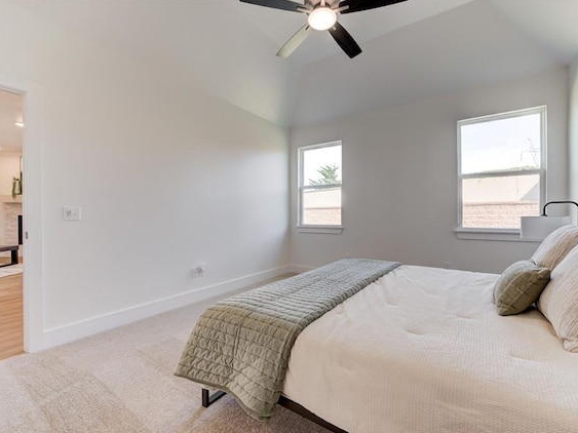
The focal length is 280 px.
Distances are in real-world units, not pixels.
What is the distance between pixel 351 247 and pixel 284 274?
1.28 meters

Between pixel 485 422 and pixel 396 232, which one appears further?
pixel 396 232

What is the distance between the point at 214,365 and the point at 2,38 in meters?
2.73

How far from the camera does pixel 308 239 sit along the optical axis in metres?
4.87

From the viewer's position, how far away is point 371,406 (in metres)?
1.03

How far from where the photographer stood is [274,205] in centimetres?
471

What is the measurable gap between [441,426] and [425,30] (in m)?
3.60

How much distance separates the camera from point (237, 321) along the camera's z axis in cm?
142

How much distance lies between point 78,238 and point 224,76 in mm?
2396

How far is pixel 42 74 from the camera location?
89.5 inches

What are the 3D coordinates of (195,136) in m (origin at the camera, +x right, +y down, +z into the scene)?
(-1.14, -0.97, 3.45)

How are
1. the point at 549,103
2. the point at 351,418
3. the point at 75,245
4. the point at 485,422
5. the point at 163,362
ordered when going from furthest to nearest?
1. the point at 549,103
2. the point at 75,245
3. the point at 163,362
4. the point at 351,418
5. the point at 485,422

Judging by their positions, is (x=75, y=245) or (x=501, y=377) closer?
(x=501, y=377)

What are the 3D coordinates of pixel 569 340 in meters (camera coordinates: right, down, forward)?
(1.01, 0.45, 1.00)

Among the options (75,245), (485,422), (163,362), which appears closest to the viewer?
(485,422)

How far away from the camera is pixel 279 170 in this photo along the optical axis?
4.83 metres

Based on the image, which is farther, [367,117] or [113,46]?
[367,117]

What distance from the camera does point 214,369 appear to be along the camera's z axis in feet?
4.70

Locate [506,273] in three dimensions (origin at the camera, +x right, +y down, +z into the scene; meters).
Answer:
(1.20, 0.31, 1.53)

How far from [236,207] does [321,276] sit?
221cm

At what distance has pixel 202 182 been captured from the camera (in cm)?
354

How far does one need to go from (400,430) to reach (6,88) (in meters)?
3.21

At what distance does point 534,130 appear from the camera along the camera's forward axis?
126 inches
